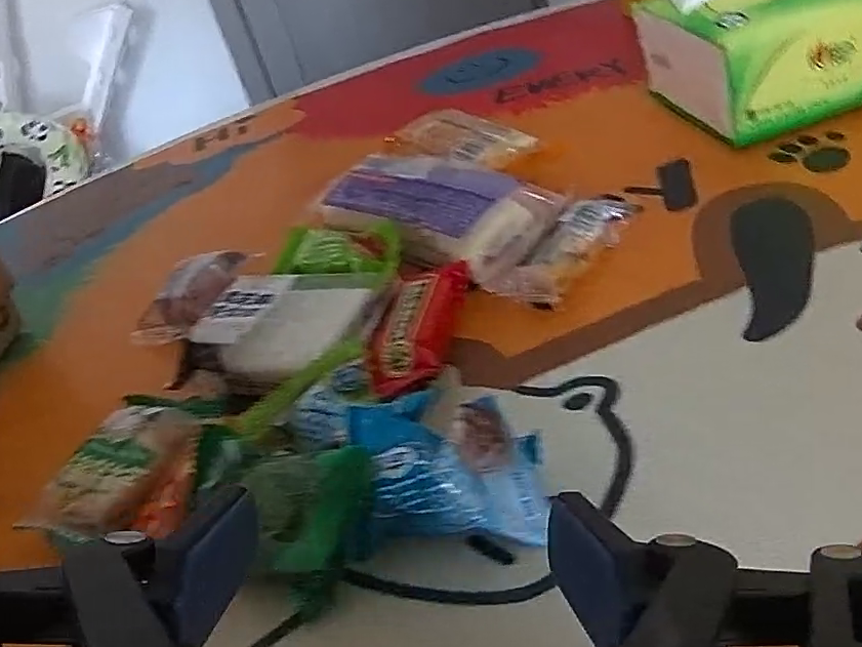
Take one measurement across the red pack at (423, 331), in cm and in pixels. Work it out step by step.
True size ≈ 2.7 cm
Opposite edges: (382, 318), (452, 340)
Size in the image = √((452 - 382)² + (340 - 318)²) = 73 px
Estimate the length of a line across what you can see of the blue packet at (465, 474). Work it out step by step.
True size ≈ 4.4 cm
Opposite edges: (374, 482), (539, 469)
Size in the image = √((539 - 374)² + (482 - 469)²) = 166 px
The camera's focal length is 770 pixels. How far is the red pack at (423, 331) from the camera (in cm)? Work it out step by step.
Distance = focal length × true size / size in the image = 770 × 2.7 / 73 = 28.5 cm
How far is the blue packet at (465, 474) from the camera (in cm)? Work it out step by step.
Distance = focal length × true size / size in the image = 770 × 4.4 / 166 = 20.4 cm
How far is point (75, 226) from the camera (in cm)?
55.8
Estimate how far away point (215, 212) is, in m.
0.479
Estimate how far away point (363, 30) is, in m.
1.955
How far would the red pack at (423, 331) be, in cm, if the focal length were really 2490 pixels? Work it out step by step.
Distance = focal length × true size / size in the image = 2490 × 2.7 / 73 = 92.1 cm
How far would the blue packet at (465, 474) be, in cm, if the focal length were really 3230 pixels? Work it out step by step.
Distance = focal length × true size / size in the image = 3230 × 4.4 / 166 = 85.6 cm
